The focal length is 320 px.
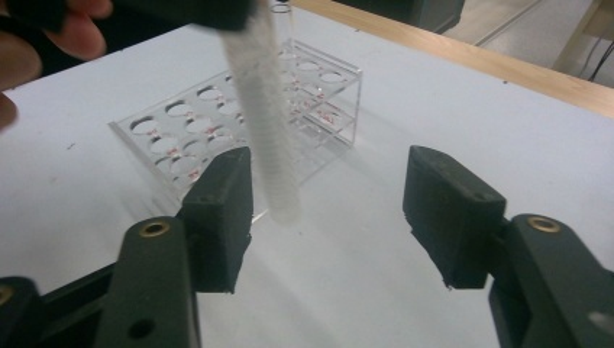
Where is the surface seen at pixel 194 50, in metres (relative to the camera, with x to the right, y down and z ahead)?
(-0.143, -0.161, 0.404)

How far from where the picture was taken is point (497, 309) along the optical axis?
2.77 inches

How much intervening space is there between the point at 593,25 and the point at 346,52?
4.163ft

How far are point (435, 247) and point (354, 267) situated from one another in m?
0.122

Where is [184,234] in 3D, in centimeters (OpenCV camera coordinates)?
(-2.8, 1.4, 7.3)

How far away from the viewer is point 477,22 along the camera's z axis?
200.1 cm

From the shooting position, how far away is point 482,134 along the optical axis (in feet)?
0.927

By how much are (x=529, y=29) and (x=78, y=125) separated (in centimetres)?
242.6

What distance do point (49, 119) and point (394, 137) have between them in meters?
0.341

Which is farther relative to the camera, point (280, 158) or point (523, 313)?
point (280, 158)

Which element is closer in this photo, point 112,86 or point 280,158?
point 280,158

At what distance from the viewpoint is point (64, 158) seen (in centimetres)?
27.7

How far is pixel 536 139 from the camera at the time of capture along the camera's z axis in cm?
27.5

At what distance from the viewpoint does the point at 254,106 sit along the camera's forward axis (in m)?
0.108

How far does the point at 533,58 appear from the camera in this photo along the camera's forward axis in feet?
5.558

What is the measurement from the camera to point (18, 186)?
0.843 feet

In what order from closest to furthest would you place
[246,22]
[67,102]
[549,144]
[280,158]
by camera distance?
[246,22]
[280,158]
[549,144]
[67,102]

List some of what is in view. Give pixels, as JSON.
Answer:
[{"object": "clear plastic rack", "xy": [239, 123]}]
